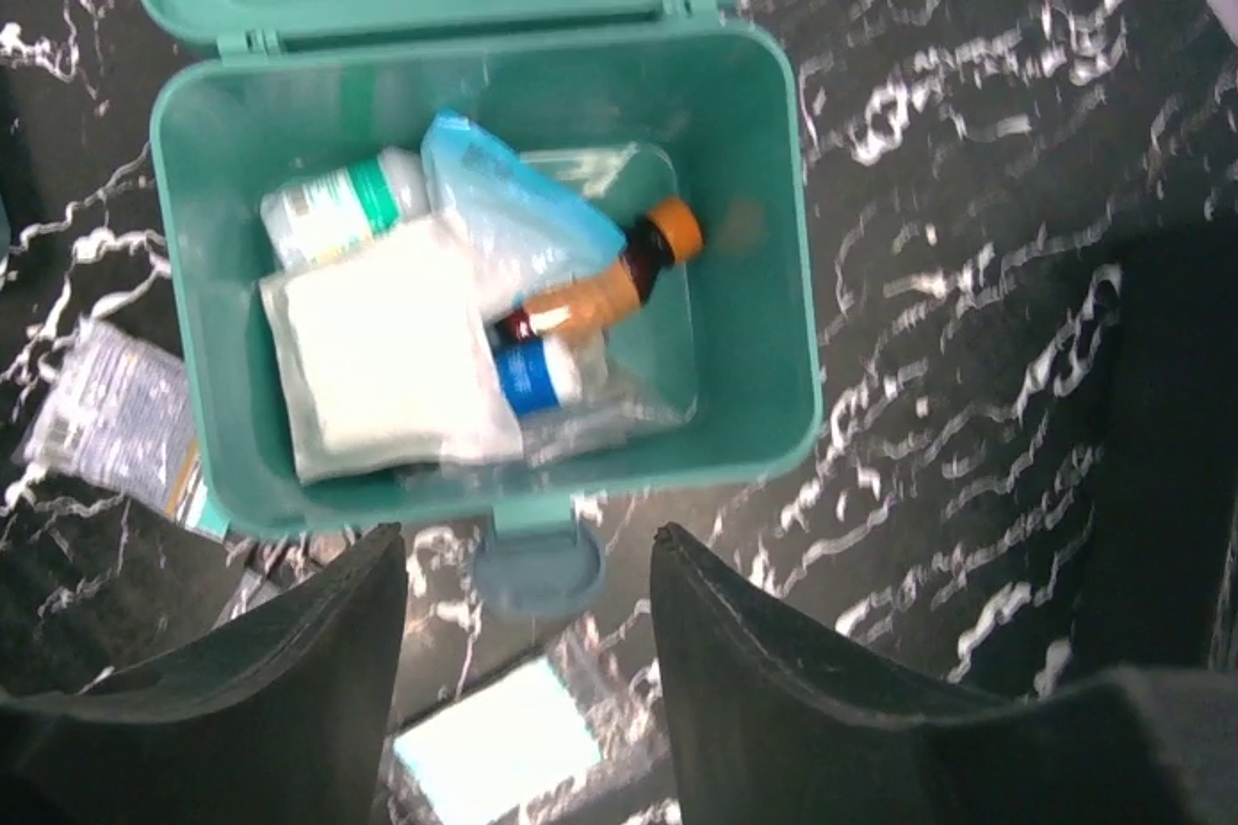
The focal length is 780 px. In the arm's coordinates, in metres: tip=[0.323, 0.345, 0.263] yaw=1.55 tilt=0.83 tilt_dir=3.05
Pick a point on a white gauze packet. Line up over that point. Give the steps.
White gauze packet: pixel (380, 337)
Going straight down, the gripper lands at: (496, 467)
Gap right in the image: about -0.045 m
Gap up in the image: about 0.051 m
Image right, in the arm's axes = (cos(yaw), sin(yaw)) = (cos(1.55), sin(1.55)) = (0.021, 1.000)
Image up, in the arm's axes = (-sin(yaw), cos(yaw)) = (-1.000, 0.021)
Move = gap right * image right + gap up * image up = -0.045 * (0.021, 1.000) + 0.051 * (-1.000, 0.021) = (-0.052, -0.044) m
Goal = tip + move = (0.323, 0.345) + (-0.052, -0.044) = (0.271, 0.301) m
Length of the move = sqrt((-0.052)^2 + (-0.044)^2) = 0.068 m
Lined up to begin with (within 0.02 m)? 0.068 >= 0.02, so no
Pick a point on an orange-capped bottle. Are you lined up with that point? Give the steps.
Orange-capped bottle: pixel (569, 312)
Going straight down, the gripper lands at: (496, 467)
Gap right in the image: about 0.033 m
Gap up in the image: about 0.063 m
Image right, in the arm's axes = (cos(yaw), sin(yaw)) = (cos(1.55), sin(1.55)) = (0.021, 1.000)
Image up, in the arm's axes = (-sin(yaw), cos(yaw)) = (-1.000, 0.021)
Move = gap right * image right + gap up * image up = 0.033 * (0.021, 1.000) + 0.063 * (-1.000, 0.021) = (-0.062, 0.034) m
Goal = tip + move = (0.323, 0.345) + (-0.062, 0.034) = (0.261, 0.379) m
Length of the move = sqrt((-0.062)^2 + 0.034^2) = 0.071 m
Lined up (within 0.02 m)? 0.071 >= 0.02, so no
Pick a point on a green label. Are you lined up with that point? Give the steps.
Green label: pixel (369, 182)
Going straight down, the gripper lands at: (496, 467)
Gap right in the image: about -0.051 m
Gap up in the image: about 0.118 m
Image right, in the arm's axes = (cos(yaw), sin(yaw)) = (cos(1.55), sin(1.55)) = (0.021, 1.000)
Image up, in the arm's axes = (-sin(yaw), cos(yaw)) = (-1.000, 0.021)
Move = gap right * image right + gap up * image up = -0.051 * (0.021, 1.000) + 0.118 * (-1.000, 0.021) = (-0.119, -0.049) m
Goal = tip + move = (0.323, 0.345) + (-0.119, -0.049) = (0.204, 0.296) m
Length of the move = sqrt((-0.119)^2 + (-0.049)^2) = 0.129 m
Lined up (within 0.02 m)? 0.129 >= 0.02, so no
